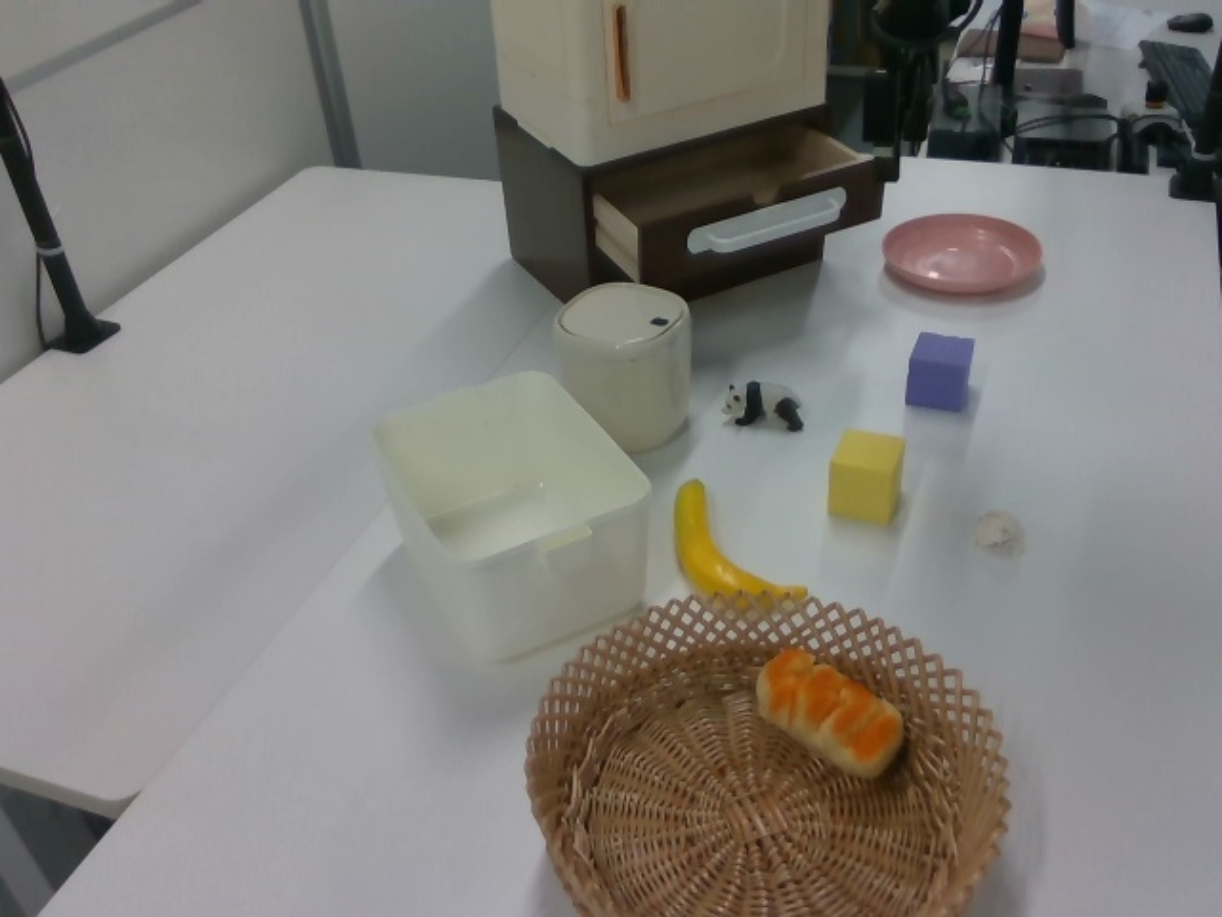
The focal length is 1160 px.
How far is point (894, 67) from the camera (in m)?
0.980
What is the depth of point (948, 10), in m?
0.968
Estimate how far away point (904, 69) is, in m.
0.979
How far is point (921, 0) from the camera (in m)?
0.946
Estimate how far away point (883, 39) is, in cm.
97.2
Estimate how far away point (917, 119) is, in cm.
108.2
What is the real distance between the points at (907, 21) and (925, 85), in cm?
10.0
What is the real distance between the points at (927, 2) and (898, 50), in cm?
4.2
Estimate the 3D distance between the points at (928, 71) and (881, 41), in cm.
7.1
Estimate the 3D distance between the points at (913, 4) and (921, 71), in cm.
6.4
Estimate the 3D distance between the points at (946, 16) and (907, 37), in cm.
3.8
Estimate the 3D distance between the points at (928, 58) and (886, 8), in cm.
7.6
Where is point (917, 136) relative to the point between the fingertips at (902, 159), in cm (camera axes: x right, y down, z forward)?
2.1, -2.8, 2.6
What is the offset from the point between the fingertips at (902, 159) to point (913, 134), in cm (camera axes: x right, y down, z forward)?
1.7, -3.0, 2.7
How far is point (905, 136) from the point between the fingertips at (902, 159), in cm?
4.4
